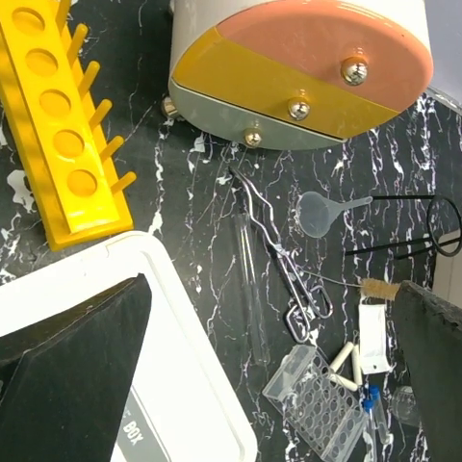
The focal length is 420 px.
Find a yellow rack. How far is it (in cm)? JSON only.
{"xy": [43, 82], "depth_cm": 30.8}
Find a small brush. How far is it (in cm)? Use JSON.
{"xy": [377, 289], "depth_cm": 60.6}
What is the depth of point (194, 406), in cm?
42.2
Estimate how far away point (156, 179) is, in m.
0.447
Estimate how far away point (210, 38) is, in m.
0.314
